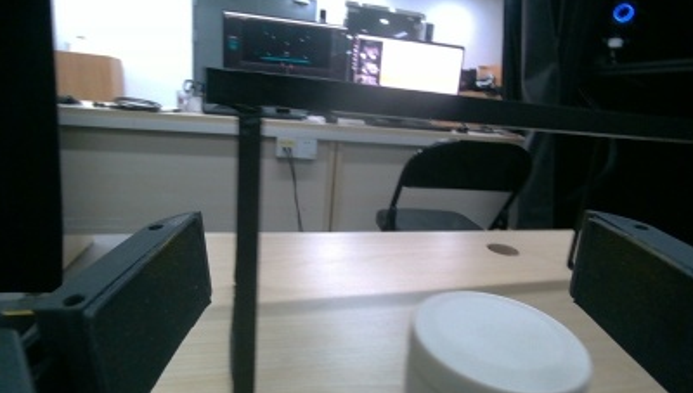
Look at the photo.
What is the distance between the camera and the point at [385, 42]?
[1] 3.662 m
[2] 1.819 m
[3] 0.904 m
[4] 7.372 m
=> [2] 1.819 m
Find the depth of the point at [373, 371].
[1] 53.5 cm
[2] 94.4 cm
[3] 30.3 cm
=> [3] 30.3 cm
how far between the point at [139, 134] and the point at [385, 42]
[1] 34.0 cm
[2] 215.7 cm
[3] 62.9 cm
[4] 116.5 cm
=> [4] 116.5 cm
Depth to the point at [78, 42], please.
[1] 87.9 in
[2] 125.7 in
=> [2] 125.7 in
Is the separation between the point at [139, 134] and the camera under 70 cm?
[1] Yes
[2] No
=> [2] No
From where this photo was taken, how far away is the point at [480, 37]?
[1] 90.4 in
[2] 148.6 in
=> [2] 148.6 in
